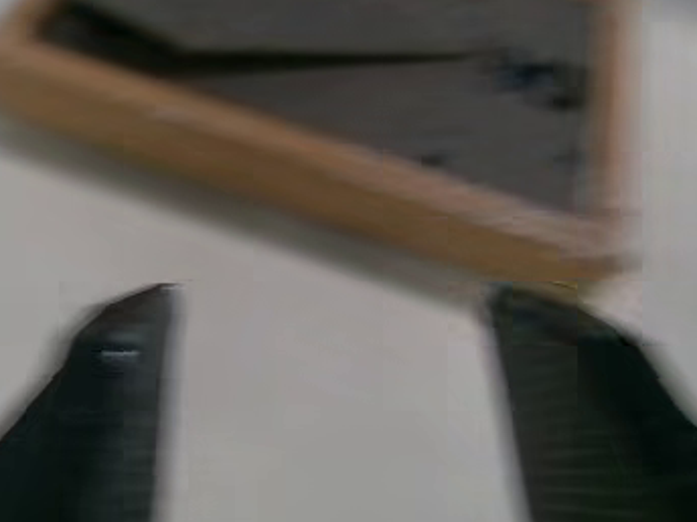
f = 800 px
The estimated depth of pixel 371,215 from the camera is 201 mm.
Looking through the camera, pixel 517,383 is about 98 mm away.
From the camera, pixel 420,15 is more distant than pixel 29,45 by 45 mm.
